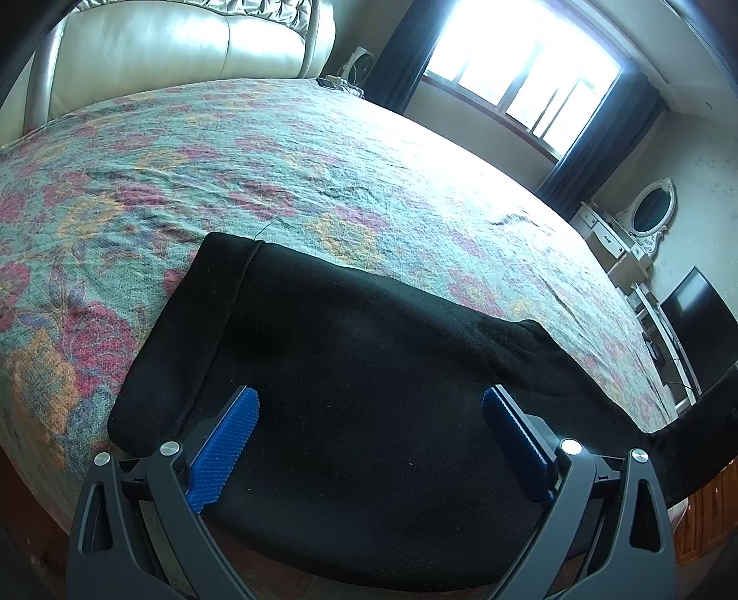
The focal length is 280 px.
Query: How far do you reckon the point at (543,139) is from the point at (392,457)? Measure in m. Leave out the unit.
Result: 3.466
Query: I want to know how far the point at (543,139) is from the camera. Measure in m. Leave out the unit.
Result: 2.272
Query: How much further away from here is the point at (348,143) than the point at (403,491)? Measure in m. Leave out the unit.
Result: 0.371
